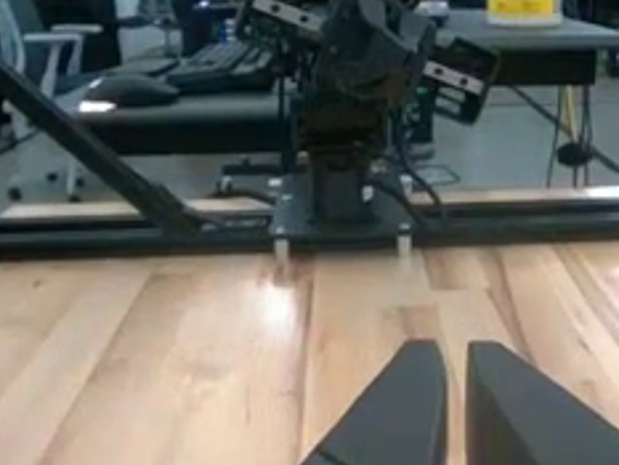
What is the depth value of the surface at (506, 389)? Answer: 8.8 centimetres.
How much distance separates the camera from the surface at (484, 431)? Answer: 8.9 centimetres.
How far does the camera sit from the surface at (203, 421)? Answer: 50.2 centimetres.
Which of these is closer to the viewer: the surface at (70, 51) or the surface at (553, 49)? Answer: The surface at (553, 49).
